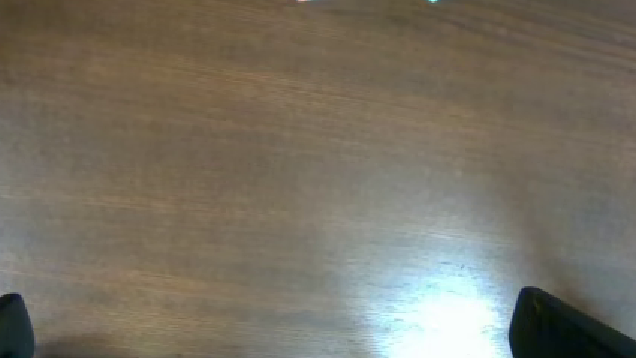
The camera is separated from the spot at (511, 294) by 46.1 cm.
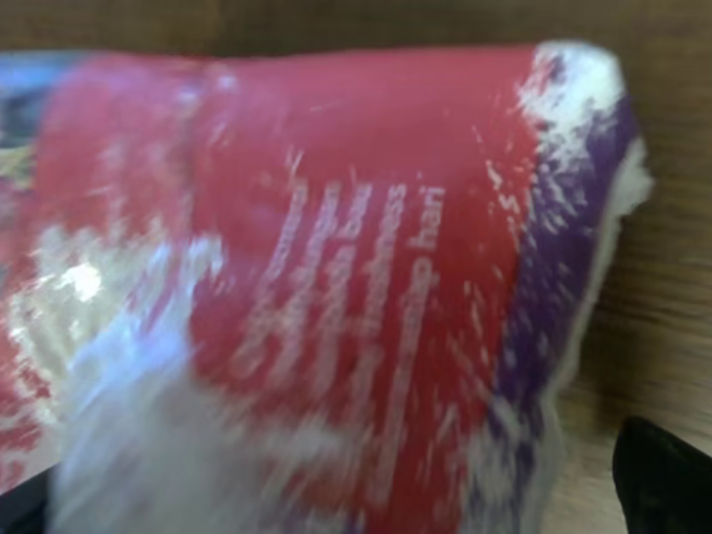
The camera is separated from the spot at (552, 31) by 9.9 cm.
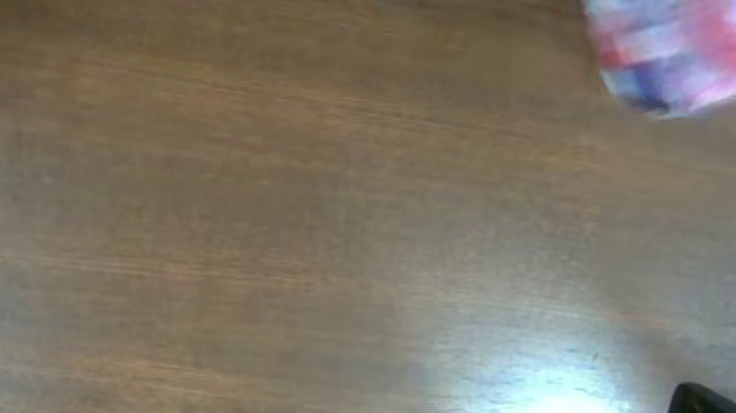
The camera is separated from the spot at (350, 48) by 37.6 cm.
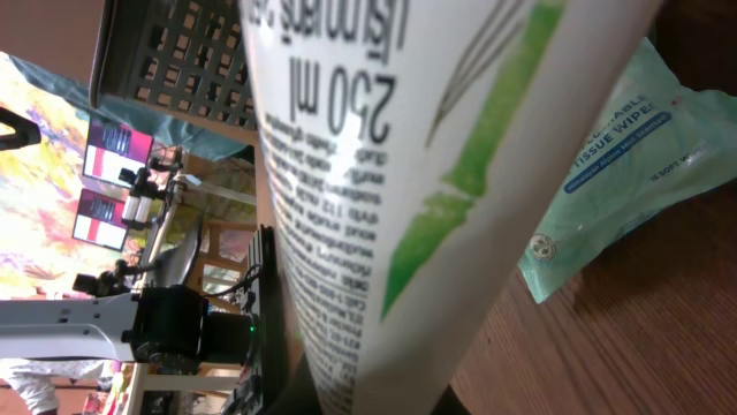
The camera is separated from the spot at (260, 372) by 44.8 cm.
